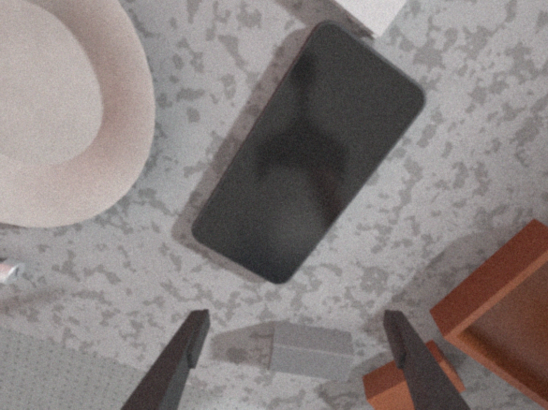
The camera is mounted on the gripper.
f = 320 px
In the end effector's own frame, reaching the block at 311,351 takes a move of 9 millimeters to the right, 88 millimeters down and 65 millimeters forward.
Straight-line range from the fingertips to the tray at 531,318: 197 millimeters.
The TCP, moving up or down in the tool frame to center on the block at 393,387, needs to go 123 millimeters down.
Along the tool axis, the block at 393,387 sits beyond the tool tip by 67 millimeters.
The left/right gap between the gripper fingers and the block at 393,387 measures 66 millimeters to the right.
To aim directly at the plate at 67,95, the end effector must shift, in its own camera frame, up.
The lateral move that lines the hand up with the phone is 6 millimeters to the right.
The up/down offset of the phone from the tool axis, in the end effector's frame, is 39 millimeters up.
